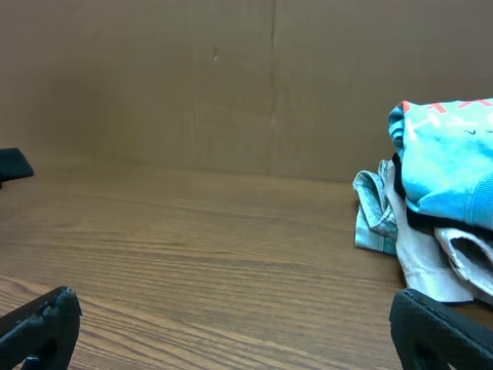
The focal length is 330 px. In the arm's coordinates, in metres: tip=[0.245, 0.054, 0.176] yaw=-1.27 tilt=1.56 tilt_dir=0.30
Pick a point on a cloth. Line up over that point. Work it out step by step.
Cloth: at (480, 148)
Spot straight below the gripper: below the image
Error right in the image ~ 0.228 m
Error up in the image ~ 0.220 m
Image right, in the arm's axes = (cos(yaw), sin(yaw)) = (cos(-1.27), sin(-1.27)) = (0.296, -0.955)
Image up, in the arm's axes = (-sin(yaw), cos(yaw)) = (0.955, 0.296)
Move = error right * image right + error up * image up = 0.228 * (0.296, -0.955) + 0.220 * (0.955, 0.296) = (0.278, -0.153) m
New position = tip + move = (0.245, 0.054) + (0.278, -0.153) = (0.523, -0.099) m
Distance to move = sqrt(0.278**2 + (-0.153)**2) = 0.317 m
Lined up before moving (within 0.02 m)? 0.317 >= 0.02, so no
